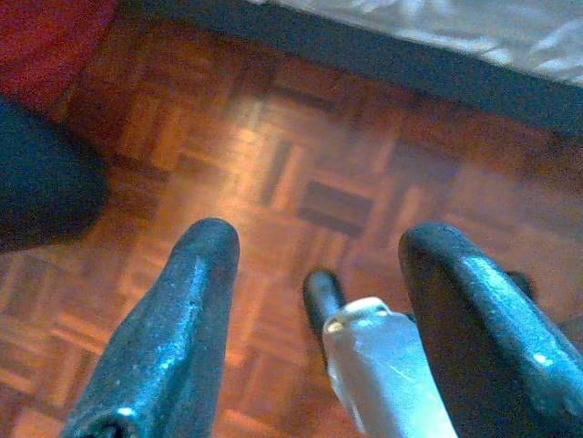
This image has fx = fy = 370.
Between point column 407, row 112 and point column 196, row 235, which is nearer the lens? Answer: The nearer one is point column 196, row 235.
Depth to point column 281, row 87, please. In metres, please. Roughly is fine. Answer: I'd estimate 0.68 metres.
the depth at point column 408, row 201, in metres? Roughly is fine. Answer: Its depth is about 0.66 metres.
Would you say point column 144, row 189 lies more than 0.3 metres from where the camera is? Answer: yes
